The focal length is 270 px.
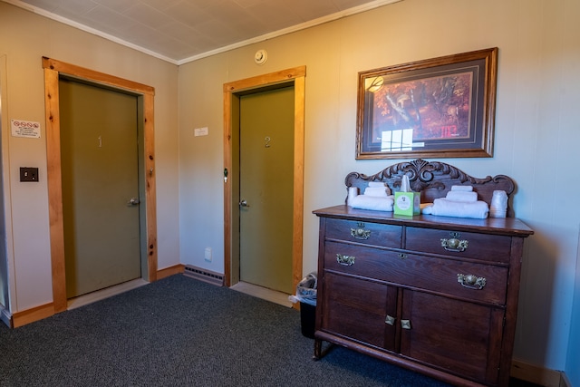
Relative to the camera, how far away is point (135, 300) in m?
2.58

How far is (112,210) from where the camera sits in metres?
2.81

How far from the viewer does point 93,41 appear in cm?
248

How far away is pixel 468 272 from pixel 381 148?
1.01 m

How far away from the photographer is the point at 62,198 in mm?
2438

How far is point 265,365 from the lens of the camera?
173 cm

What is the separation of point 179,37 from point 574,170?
315 cm

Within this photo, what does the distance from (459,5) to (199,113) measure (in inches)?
97.7

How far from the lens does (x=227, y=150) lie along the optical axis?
9.28 ft

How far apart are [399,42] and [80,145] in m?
2.88

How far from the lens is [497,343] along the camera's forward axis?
1.27 meters

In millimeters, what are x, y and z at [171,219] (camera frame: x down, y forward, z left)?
(312, 3217, 1403)

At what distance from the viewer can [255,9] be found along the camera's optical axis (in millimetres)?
2104

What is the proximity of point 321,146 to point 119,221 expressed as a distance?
226 centimetres

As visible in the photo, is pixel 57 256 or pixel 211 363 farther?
pixel 57 256

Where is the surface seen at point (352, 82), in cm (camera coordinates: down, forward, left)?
(-86, 212, -49)

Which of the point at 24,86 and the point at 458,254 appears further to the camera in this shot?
the point at 24,86

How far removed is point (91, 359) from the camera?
1762 millimetres

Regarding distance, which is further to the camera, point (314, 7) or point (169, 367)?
point (314, 7)

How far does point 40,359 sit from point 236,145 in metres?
2.20

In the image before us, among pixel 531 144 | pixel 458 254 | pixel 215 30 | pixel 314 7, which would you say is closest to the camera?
pixel 458 254

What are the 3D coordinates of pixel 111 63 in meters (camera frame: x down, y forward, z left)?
(-1.25, 2.61, 1.72)

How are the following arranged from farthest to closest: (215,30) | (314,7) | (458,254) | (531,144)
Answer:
(215,30) → (314,7) → (531,144) → (458,254)
